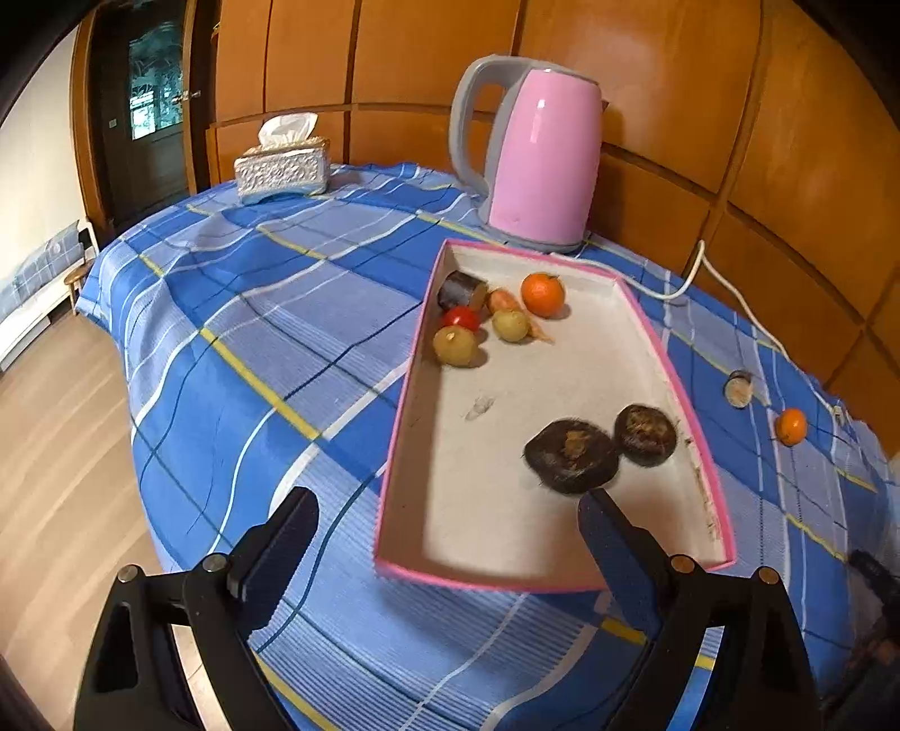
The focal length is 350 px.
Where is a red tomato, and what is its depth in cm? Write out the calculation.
Location: (460, 319)
Endpoints: (444, 314), (480, 321)
Span in pixels = √((480 - 444)² + (321 - 314)²) = 37 px
Physical span ≈ 2.6 cm
Depth = focal length · physical span / span in pixels = 350 · 2.6 / 37 = 24.6 cm
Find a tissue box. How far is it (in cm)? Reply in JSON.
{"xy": [280, 166], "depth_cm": 45.0}
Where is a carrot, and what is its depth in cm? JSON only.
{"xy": [503, 300], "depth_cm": 26.6}
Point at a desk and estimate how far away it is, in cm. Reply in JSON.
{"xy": [253, 314], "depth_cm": 25.4}
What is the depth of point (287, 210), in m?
0.454
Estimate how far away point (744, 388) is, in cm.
24.9
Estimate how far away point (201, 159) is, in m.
1.139
